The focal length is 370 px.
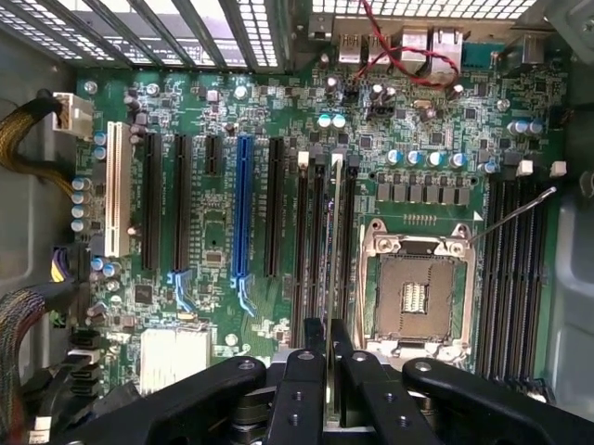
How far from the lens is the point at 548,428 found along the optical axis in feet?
0.24

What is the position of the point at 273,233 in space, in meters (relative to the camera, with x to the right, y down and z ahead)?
(-0.015, 0.004, 0.236)

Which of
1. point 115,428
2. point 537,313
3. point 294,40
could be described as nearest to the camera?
point 115,428

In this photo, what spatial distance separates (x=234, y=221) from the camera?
0.780 ft

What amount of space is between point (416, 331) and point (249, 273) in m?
0.12

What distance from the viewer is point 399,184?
23.8 cm

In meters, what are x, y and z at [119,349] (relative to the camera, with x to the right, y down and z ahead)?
(-0.123, 0.085, 0.251)

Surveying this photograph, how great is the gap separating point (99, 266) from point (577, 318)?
30.3 centimetres

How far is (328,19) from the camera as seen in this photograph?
202 millimetres

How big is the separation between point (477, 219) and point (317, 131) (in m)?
0.12

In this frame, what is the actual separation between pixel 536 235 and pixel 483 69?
0.11 metres

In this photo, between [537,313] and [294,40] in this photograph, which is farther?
[537,313]

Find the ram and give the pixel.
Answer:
(333, 240)

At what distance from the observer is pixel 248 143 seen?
0.764 ft

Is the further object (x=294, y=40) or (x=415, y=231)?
(x=415, y=231)

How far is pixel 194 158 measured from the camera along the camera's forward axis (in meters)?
0.24

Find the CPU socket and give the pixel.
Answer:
(414, 288)

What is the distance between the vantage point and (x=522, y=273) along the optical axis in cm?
23.7

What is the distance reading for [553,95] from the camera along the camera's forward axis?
23.4cm
